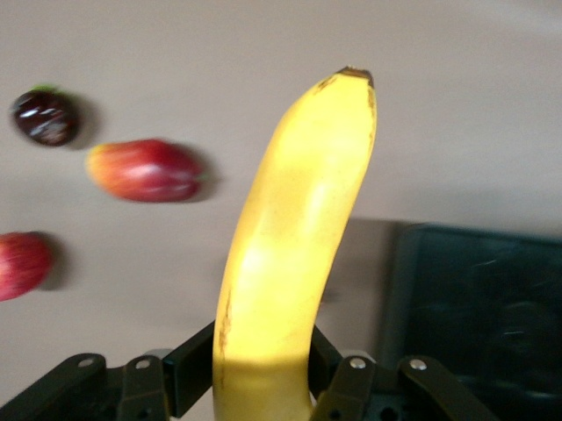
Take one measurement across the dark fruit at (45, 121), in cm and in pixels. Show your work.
Real size ≈ 5.4 cm
Opposite edges: (45, 90), (45, 145)
Size in pixels = 145 − 90 = 55 px
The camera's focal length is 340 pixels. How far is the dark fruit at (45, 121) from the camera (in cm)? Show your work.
Depth = focal length × real size / size in pixels = 340 × 5.4 / 55 = 33.4 cm
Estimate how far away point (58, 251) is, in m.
0.403
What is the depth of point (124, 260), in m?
0.397
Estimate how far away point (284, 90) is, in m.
0.361
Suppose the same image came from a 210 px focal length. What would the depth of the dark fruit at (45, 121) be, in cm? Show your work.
Depth = focal length × real size / size in pixels = 210 × 5.4 / 55 = 20.6 cm
